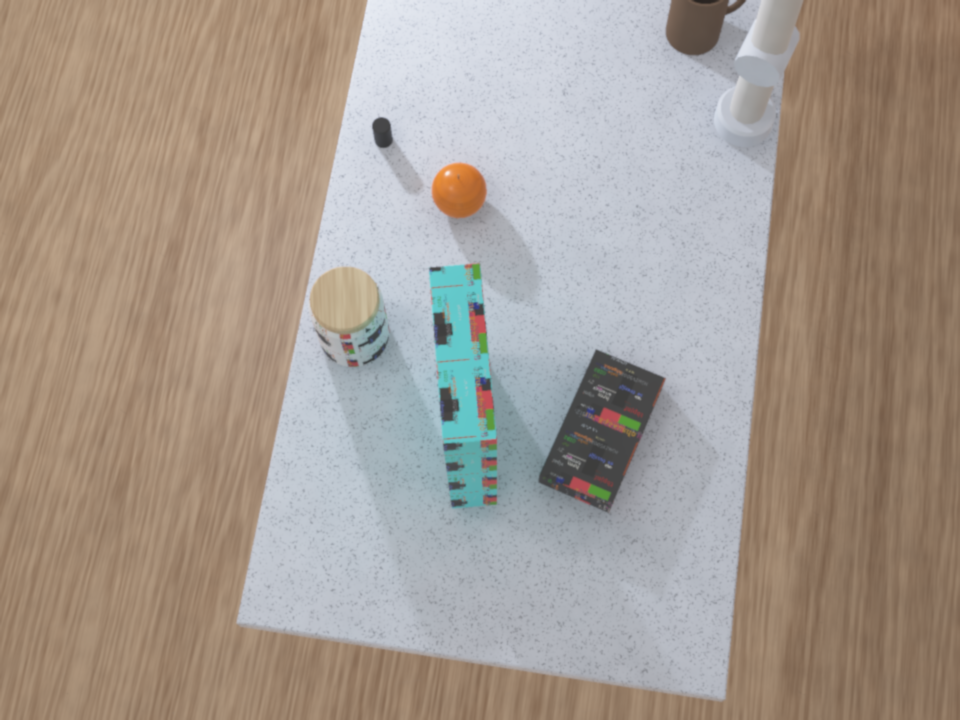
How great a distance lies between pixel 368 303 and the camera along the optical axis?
1575 mm

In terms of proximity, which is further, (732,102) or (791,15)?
(732,102)

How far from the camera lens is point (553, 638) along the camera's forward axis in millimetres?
1569

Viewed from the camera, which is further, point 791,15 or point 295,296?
point 295,296

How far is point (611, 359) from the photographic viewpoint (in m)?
1.641

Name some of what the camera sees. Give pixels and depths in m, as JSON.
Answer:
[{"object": "jar", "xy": [349, 316], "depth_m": 1.570}, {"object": "box", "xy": [601, 430], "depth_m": 1.612}]

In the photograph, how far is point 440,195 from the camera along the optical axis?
5.568ft

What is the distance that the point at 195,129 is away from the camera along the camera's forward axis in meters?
2.825

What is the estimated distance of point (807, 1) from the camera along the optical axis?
290.8cm

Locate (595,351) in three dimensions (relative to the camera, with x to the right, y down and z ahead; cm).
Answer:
(13.7, -1.0, 164.5)

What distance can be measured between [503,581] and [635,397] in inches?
10.39

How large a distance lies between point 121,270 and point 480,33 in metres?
1.165

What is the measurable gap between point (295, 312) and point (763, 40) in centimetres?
133.7

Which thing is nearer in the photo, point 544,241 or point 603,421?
point 603,421

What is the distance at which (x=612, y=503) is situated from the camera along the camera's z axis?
1.590 meters

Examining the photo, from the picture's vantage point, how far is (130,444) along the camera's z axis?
8.546ft

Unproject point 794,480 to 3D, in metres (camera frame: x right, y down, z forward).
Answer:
(0.583, 0.223, 2.566)

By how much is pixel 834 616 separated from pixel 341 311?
4.306 feet
